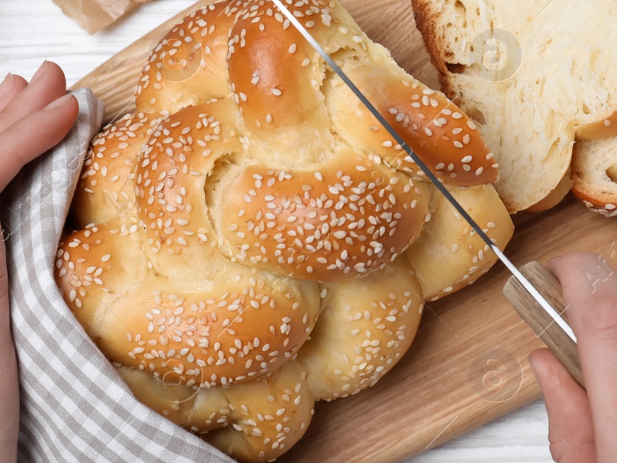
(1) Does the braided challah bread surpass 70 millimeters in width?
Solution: Yes.
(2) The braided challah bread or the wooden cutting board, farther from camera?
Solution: The wooden cutting board.
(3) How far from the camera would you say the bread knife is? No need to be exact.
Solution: 352 millimeters.
